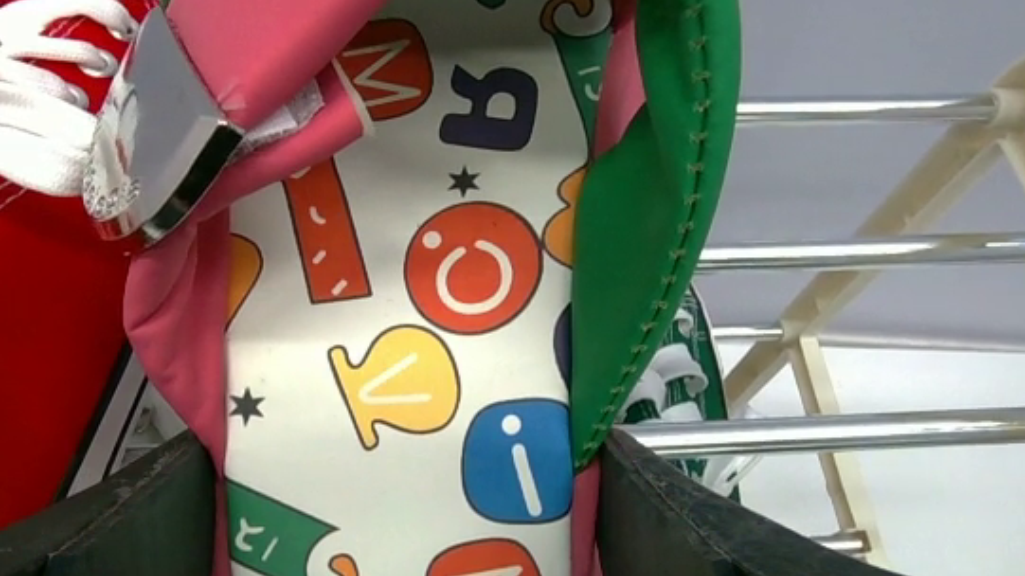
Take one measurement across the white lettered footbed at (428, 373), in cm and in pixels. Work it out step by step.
Real size ≈ 5.7 cm
Endpoints: (227, 361), (566, 382)
Size in pixels = √((566 − 227)² + (382 − 361)²) = 340 px
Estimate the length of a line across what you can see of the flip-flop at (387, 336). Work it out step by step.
Real size ≈ 7.9 cm
Endpoints: (128, 307), (644, 365)
Size in pixels = √((644 − 128)² + (365 − 307)²) = 519 px
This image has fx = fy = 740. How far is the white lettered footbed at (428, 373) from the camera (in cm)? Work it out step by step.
Distance from the camera = focal length × real size / size in pixels = 740 × 5.7 / 340 = 12.4 cm
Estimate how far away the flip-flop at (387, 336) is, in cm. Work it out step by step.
Distance from the camera = focal length × real size / size in pixels = 740 × 7.9 / 519 = 11.3 cm
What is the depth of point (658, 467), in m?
0.117
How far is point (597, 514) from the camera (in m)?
0.140
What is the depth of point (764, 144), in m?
0.435
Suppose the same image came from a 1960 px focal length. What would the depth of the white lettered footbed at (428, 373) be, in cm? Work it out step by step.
Distance from the camera = focal length × real size / size in pixels = 1960 × 5.7 / 340 = 32.9 cm
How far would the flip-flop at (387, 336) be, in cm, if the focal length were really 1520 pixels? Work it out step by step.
Distance from the camera = focal length × real size / size in pixels = 1520 × 7.9 / 519 = 23.1 cm
